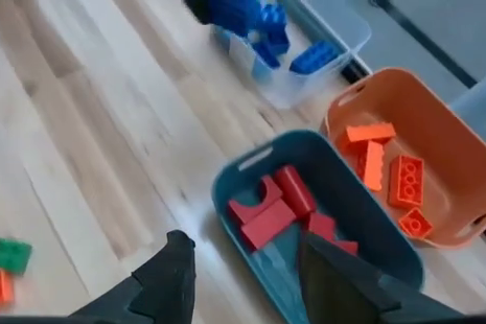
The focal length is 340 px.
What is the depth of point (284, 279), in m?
0.385
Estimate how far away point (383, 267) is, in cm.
36.6
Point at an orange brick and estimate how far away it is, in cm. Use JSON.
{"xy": [369, 163], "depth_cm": 41.2}
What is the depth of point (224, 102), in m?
0.467
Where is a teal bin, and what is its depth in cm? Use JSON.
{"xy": [300, 147], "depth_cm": 38.8}
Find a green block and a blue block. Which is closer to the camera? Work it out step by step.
Green block: pixel (12, 251), depth ≈ 35.7 cm
Blue block: pixel (321, 52), depth ≈ 48.1 cm
Depths: 35.7 < 48.1
Closer: green block
